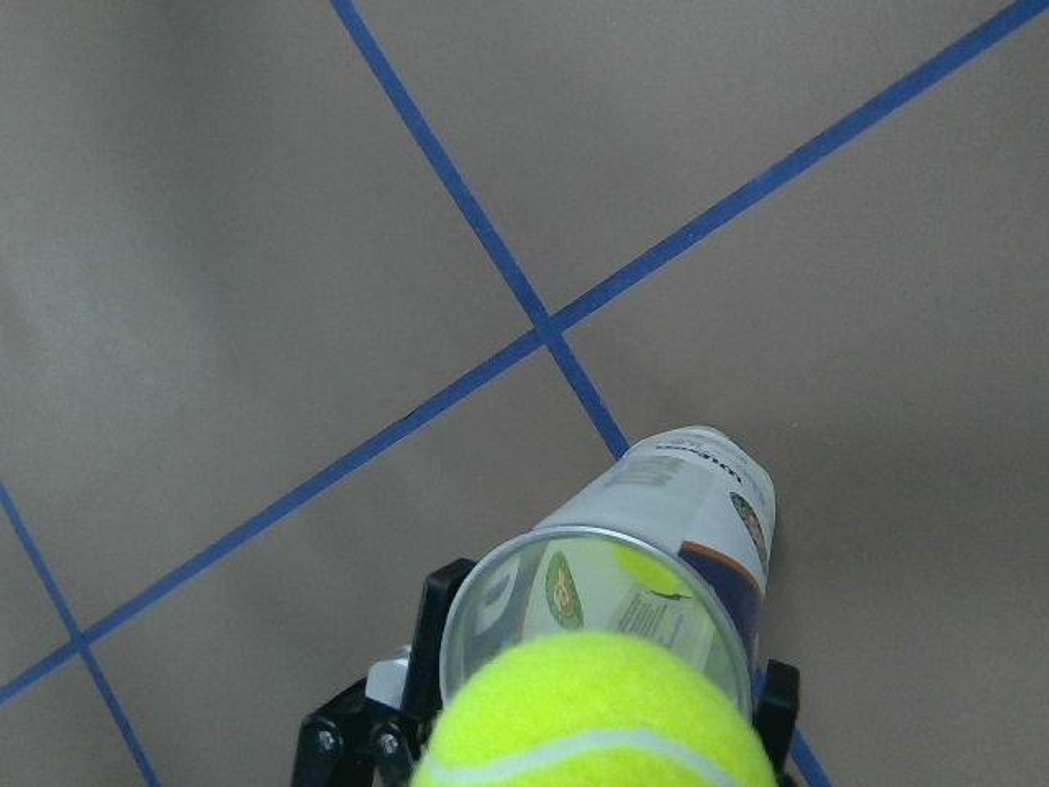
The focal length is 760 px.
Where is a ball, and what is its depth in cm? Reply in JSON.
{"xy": [574, 709], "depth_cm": 11.6}
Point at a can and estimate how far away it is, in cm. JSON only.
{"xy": [653, 556], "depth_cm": 17.7}
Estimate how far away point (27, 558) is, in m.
0.528
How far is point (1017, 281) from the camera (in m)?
0.322
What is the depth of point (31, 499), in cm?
52.0
